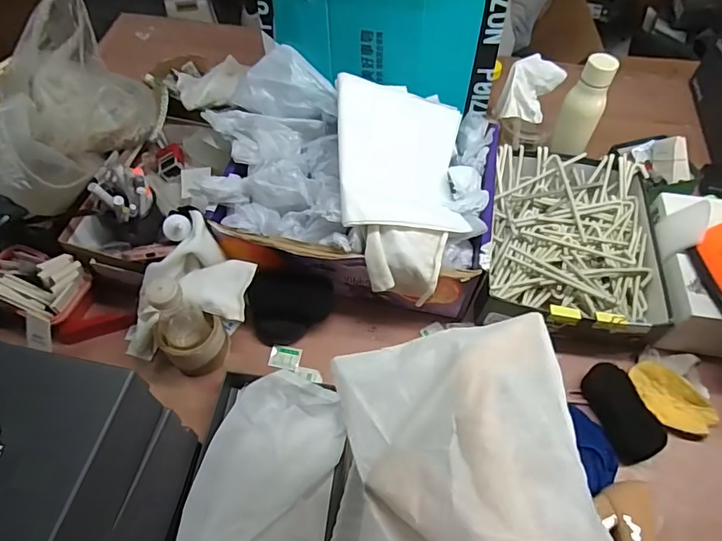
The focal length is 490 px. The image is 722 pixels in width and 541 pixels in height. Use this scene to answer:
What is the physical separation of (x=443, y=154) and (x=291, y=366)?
1.312 ft

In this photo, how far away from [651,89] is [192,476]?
116.6 centimetres

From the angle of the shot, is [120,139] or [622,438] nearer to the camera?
[622,438]

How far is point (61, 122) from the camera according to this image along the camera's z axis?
29.11 inches

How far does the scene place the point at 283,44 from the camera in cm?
75.3

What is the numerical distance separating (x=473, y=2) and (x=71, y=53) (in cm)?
58.9

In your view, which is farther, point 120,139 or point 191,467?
point 120,139

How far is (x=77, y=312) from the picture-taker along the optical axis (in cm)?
73.5

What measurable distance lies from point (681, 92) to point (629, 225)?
19.88 inches

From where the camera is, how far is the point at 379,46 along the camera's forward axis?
0.721 metres

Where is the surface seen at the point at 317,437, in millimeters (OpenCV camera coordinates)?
(-58, 222, 649)

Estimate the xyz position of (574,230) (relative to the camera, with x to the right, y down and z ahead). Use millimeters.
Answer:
(341, -64, 779)

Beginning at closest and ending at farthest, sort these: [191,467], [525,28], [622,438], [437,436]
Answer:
[437,436], [191,467], [622,438], [525,28]

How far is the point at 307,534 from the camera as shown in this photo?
60.2 centimetres

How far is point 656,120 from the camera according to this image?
1022mm

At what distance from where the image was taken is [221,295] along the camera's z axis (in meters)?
0.674

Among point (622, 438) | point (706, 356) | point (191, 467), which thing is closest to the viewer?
point (191, 467)

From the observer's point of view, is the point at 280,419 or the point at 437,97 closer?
the point at 280,419

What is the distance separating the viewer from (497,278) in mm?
753

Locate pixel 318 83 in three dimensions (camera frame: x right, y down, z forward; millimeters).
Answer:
(-67, -298, 770)

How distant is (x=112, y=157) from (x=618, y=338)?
838 mm

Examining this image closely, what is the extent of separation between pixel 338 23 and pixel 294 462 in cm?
61.9

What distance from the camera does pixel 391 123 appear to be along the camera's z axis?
717mm
